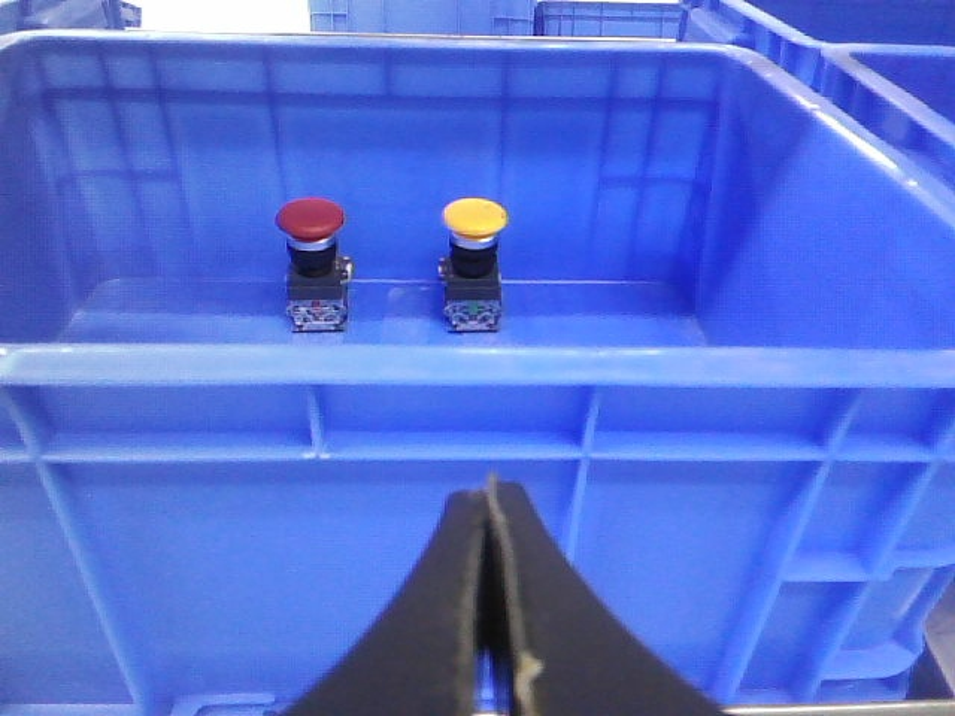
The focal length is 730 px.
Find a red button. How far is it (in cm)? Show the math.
Position in the image: (309, 220)
Edge pixels: (276, 219), (343, 219)
Size in the image = 343 - 276 = 67 px
Real size ~ 3.5 cm
Distance = focal length * real size / size in the image = 730 * 3.5 / 67 = 38.1 cm
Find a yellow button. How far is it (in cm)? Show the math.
Position in the image: (472, 217)
Edge pixels: (443, 218), (506, 218)
Size in the image = 506 - 443 = 63 px
Real size ~ 3.4 cm
Distance = focal length * real size / size in the image = 730 * 3.4 / 63 = 39.4 cm
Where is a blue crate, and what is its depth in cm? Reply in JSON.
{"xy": [711, 387], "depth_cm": 17.0}
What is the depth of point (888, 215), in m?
0.264
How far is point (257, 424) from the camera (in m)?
0.173
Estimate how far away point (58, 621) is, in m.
0.212
